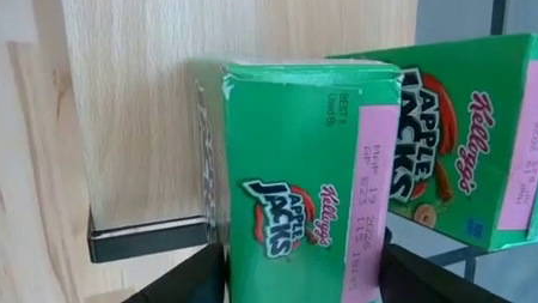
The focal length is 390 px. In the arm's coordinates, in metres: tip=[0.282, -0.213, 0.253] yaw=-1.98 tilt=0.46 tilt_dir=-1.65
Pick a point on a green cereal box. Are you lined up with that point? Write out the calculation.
Green cereal box: pixel (299, 193)
Going straight down, the gripper lands at: (305, 261)
Offset right in the image ≈ -0.008 m
Offset up in the image ≈ 0.021 m
Image right, in the arm's axes = (cos(yaw), sin(yaw)) = (cos(-1.98), sin(-1.98)) = (-0.398, -0.917)
Image up, in the arm's axes = (-sin(yaw), cos(yaw)) = (0.917, -0.398)
Move = offset right * image right + offset up * image up = -0.008 * (-0.398, -0.917) + 0.021 * (0.917, -0.398) = (0.022, -0.001) m
Target = tip + move = (0.282, -0.213) + (0.022, -0.001) = (0.304, -0.214) m
Distance to move = sqrt(0.022^2 + (-0.001)^2) = 0.022 m
Lined up (within 0.02 m)? 0.022 >= 0.02, so no
